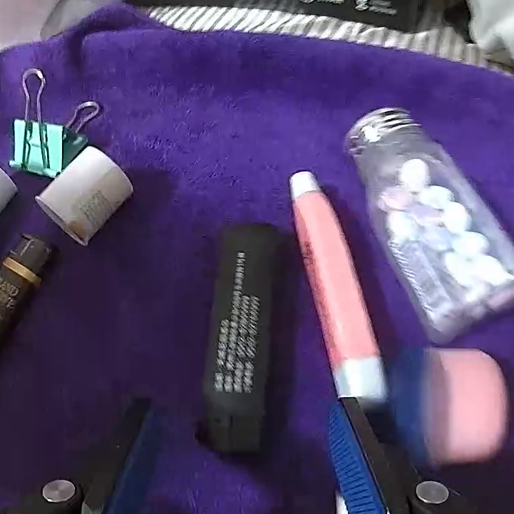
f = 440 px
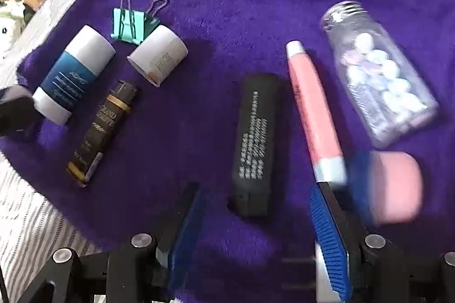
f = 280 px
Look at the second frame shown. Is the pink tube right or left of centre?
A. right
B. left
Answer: A
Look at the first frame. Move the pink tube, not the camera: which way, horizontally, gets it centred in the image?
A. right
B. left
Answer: B
